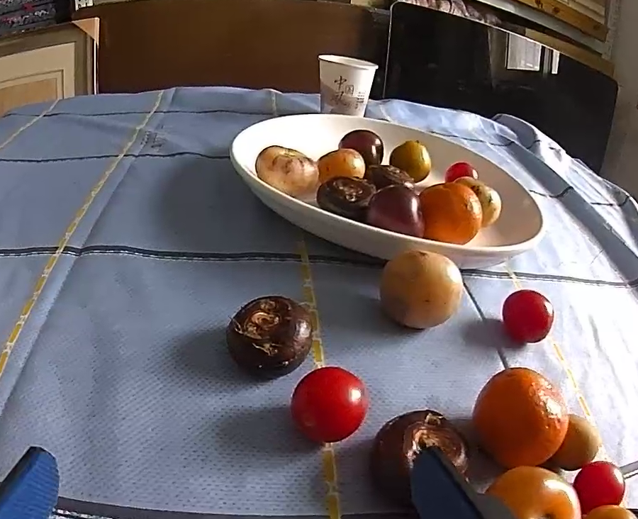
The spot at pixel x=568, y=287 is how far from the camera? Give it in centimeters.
31.2 cm
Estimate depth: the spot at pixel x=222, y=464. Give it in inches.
5.9 in
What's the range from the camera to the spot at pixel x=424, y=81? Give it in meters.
1.252 m
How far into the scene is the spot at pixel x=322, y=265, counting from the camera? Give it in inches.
10.6 in
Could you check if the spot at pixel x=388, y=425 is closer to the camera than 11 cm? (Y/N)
N
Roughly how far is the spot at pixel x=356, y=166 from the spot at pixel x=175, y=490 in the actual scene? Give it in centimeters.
25.9 cm
